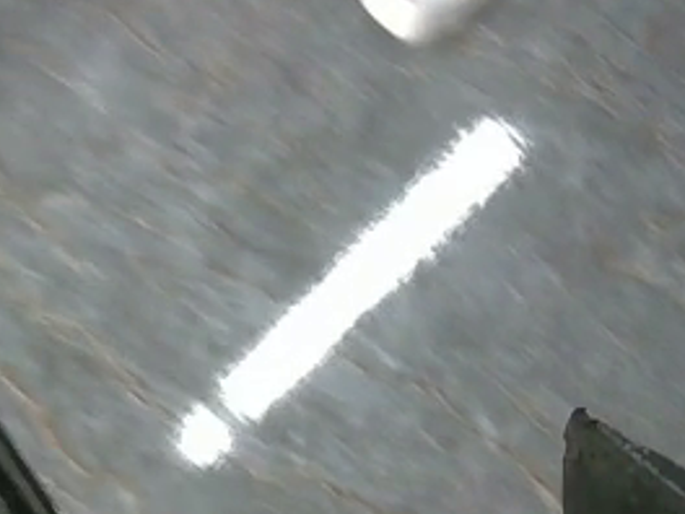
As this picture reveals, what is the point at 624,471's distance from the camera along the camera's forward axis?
0.13 meters

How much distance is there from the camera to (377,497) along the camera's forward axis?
369 mm

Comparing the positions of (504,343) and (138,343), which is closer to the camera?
(504,343)

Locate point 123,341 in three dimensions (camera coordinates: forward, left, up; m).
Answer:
(0.414, 0.091, -0.035)

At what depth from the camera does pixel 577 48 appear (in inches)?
14.08

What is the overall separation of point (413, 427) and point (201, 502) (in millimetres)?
94

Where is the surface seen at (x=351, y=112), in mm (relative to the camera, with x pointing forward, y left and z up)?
(386, -3, 54)

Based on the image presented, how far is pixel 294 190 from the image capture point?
0.39 meters

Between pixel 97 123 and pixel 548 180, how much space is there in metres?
0.19

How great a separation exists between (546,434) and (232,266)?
0.14 metres

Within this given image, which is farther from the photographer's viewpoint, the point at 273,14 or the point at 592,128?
the point at 273,14

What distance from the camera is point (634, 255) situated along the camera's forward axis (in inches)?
13.58

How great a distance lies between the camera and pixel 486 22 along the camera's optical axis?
37.0cm

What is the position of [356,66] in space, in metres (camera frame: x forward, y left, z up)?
(0.387, -0.005, 0.071)

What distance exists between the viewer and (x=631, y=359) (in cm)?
34.2

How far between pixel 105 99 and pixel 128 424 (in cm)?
13.7

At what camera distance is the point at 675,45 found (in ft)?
1.14

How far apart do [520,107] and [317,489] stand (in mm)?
157

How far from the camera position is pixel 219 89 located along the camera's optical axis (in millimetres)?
408

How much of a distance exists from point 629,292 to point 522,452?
66 mm
